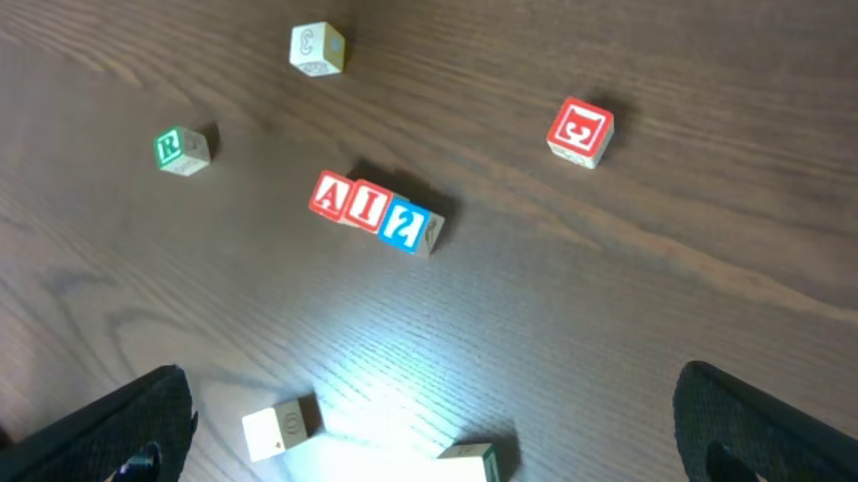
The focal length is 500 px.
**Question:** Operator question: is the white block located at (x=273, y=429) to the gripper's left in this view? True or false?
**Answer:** true

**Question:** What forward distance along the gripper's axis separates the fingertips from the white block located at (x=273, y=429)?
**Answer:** 7.2 in

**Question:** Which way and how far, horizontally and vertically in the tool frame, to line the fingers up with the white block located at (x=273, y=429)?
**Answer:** 4.2 in to the left / 8.1 in down

